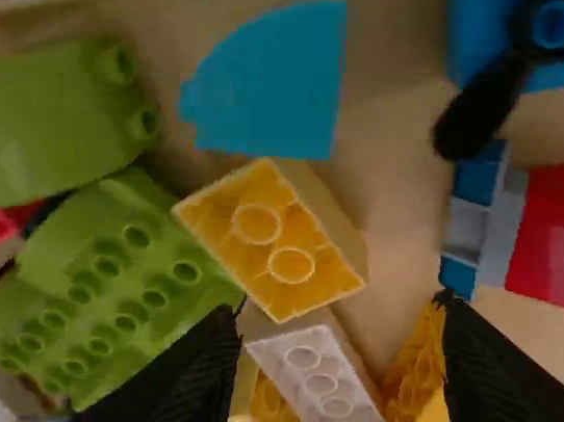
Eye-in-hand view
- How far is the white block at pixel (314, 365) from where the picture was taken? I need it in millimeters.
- Maybe 150 mm.
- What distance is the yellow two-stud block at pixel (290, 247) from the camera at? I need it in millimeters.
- Around 112 mm.
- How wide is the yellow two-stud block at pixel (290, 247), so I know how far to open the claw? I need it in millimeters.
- It's about 36 mm across.
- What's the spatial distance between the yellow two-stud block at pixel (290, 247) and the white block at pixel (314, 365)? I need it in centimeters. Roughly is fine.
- 6 cm or so.
